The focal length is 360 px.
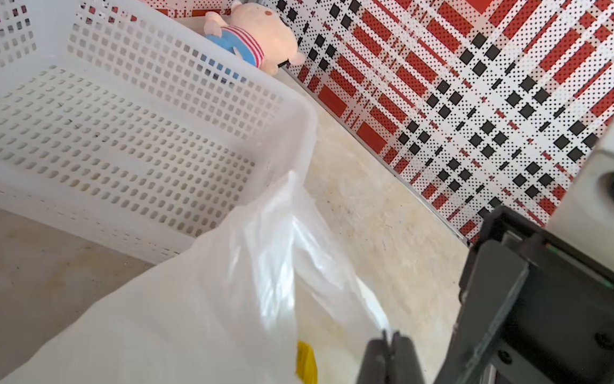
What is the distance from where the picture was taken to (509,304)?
5.37 inches

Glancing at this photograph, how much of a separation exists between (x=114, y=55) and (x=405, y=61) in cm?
45.2

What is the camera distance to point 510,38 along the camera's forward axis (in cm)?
52.5

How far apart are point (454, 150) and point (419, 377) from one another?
2.136 feet

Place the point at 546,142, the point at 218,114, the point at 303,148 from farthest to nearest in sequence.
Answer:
the point at 546,142 → the point at 218,114 → the point at 303,148

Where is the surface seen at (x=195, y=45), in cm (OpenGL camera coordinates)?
(-13.6, 17.5, -48.1)

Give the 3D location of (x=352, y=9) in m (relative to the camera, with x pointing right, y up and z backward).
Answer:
(0.088, 0.331, -0.667)

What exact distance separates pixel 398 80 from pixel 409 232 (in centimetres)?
27.9

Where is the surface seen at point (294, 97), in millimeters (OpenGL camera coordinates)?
(-14, 122, -497)

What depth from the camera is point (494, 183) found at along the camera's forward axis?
0.643m

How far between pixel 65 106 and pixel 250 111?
0.646ft

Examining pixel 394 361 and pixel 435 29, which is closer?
pixel 394 361

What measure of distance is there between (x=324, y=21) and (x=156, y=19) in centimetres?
34.6

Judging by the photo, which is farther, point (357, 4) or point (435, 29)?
point (357, 4)

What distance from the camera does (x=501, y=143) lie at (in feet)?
1.981

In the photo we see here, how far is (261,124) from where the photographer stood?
0.523 m

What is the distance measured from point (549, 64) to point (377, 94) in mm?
322

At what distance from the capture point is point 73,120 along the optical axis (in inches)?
18.28

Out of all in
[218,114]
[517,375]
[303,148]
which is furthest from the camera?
[218,114]

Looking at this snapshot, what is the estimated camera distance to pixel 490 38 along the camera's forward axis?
54.3 centimetres

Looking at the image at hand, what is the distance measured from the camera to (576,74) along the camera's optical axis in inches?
19.24

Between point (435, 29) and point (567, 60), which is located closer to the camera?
point (567, 60)

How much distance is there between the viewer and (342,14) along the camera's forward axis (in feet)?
2.238
